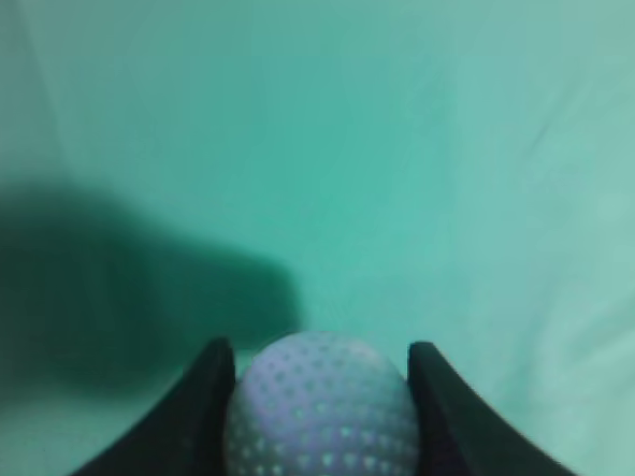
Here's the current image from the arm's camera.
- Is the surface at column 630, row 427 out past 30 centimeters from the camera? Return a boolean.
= False
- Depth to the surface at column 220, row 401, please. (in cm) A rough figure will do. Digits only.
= 10
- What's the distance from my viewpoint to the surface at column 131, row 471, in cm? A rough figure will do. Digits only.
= 7
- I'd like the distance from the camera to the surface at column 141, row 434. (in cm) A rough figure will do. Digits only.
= 8
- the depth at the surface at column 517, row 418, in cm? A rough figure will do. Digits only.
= 18
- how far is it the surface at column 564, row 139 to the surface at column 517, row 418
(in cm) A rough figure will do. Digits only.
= 9
